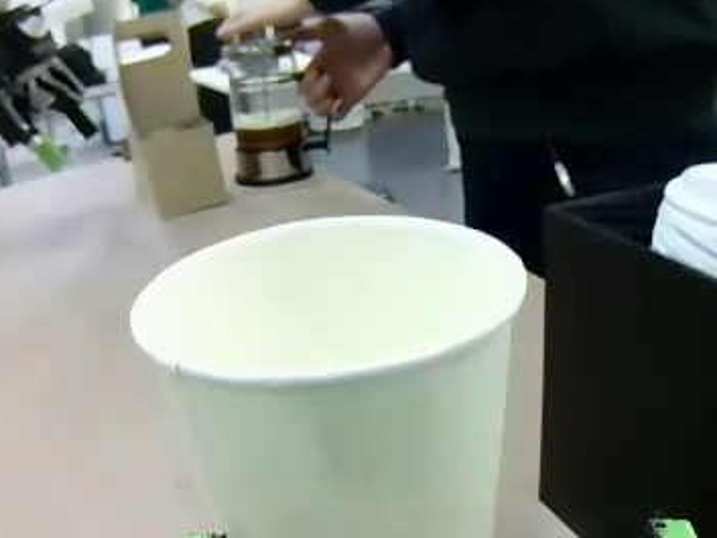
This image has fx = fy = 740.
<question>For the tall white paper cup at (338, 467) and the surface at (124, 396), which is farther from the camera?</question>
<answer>surface at (124, 396)</answer>
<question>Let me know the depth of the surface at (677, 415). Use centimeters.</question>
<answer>22.3</answer>
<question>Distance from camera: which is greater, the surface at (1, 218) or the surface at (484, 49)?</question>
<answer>surface at (1, 218)</answer>
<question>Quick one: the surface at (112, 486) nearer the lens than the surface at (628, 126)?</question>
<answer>Yes</answer>
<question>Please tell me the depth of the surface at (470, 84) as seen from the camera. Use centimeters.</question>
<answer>69.2</answer>
